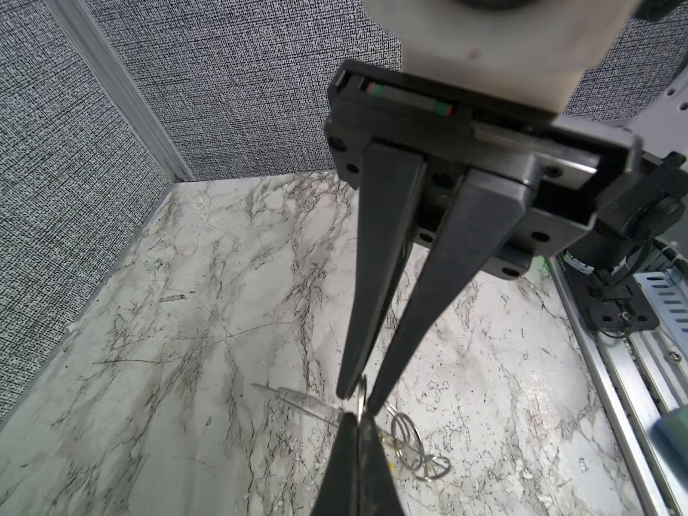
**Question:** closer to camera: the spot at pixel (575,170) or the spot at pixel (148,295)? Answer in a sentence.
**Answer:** The spot at pixel (575,170) sits closer.

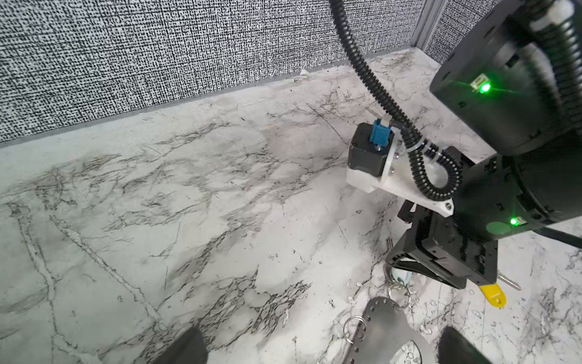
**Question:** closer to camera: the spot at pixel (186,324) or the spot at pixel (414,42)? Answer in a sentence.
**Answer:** The spot at pixel (186,324) sits closer.

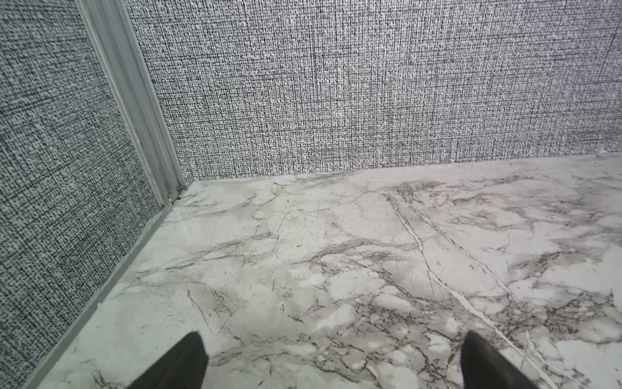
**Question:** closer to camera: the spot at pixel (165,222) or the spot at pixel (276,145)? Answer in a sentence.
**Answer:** The spot at pixel (165,222) sits closer.

